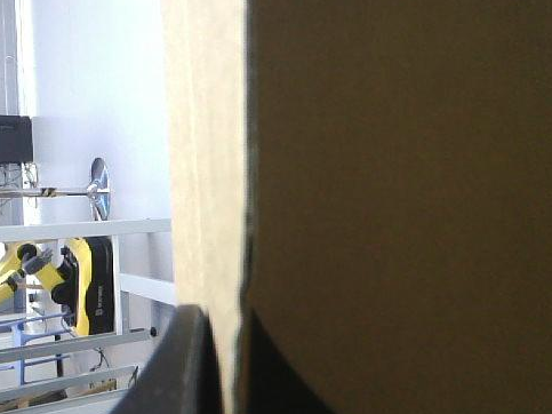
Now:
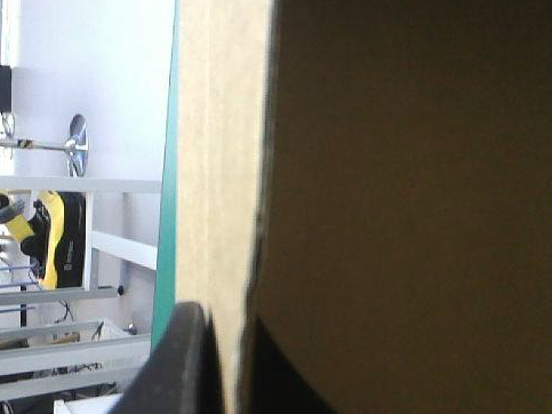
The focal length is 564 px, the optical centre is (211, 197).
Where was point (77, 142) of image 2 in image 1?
[98, 185]
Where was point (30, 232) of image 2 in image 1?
[59, 280]
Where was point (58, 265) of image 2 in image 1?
[90, 311]
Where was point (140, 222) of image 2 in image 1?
[166, 261]
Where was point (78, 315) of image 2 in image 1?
[113, 361]
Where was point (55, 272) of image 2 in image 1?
[87, 318]
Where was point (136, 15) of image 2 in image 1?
[147, 57]
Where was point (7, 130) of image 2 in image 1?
[31, 180]
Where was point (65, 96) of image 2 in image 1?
[84, 141]
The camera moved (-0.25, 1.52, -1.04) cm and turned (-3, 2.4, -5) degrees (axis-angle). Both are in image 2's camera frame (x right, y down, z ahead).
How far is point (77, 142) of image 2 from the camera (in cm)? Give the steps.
In image 1: (98, 185)
Lens distortion: small
Corrected for the turn = (98, 185) rotated by (3, -2.4, 5) degrees = (76, 144)
Shift in y = 144 - 142 = 2 px, too small to triangulate
Depth: about 298.4 cm
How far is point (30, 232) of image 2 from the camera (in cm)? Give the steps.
In image 1: (59, 280)
Lens distortion: small
Corrected for the turn = (59, 280) rotated by (3, -2.4, 5) degrees = (29, 236)
Shift in y = 236 - 232 = 4 px, too small to triangulate
Depth: about 257.6 cm
